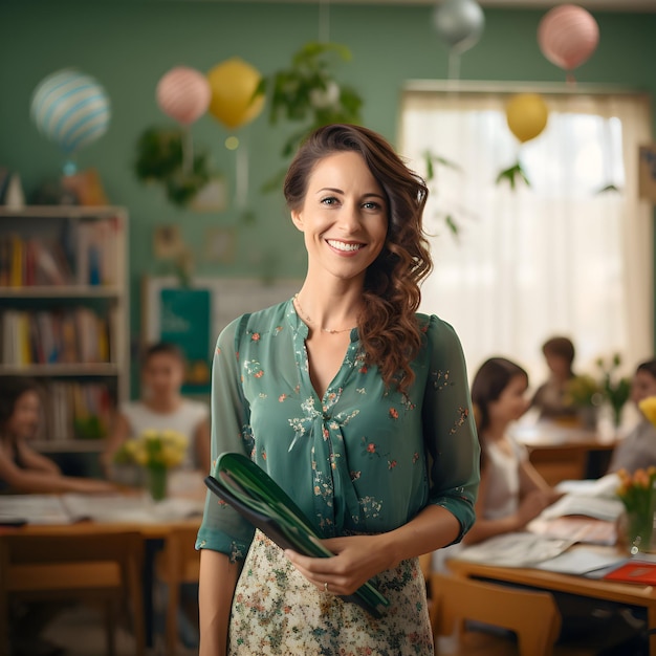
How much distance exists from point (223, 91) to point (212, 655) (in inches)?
161

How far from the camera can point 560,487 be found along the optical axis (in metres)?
3.97

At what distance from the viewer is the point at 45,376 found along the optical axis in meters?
5.96

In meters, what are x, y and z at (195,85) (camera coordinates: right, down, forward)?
(-0.67, -1.23, 5.01)

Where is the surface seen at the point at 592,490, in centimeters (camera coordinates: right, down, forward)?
(98, 60, 364)

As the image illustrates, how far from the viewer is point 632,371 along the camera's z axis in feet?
21.5

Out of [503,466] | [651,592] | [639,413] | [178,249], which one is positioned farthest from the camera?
[178,249]

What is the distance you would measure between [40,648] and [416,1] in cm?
452

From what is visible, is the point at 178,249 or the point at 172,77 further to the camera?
the point at 178,249

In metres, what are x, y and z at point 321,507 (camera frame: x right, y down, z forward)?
(-0.01, 0.25, 1.37)

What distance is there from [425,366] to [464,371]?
0.20 ft

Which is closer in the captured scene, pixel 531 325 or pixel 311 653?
pixel 311 653

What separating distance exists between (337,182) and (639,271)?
18.7 ft

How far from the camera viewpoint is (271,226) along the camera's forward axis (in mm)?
6305

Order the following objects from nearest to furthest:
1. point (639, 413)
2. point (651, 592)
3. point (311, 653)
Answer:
point (311, 653), point (651, 592), point (639, 413)

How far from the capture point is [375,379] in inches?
54.9

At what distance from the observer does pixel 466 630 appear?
293cm

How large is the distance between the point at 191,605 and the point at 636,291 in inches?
156

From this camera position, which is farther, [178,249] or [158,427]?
[178,249]

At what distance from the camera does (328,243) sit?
139cm

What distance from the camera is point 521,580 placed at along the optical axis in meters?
2.72

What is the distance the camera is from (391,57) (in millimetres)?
6449

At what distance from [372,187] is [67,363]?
15.3 ft
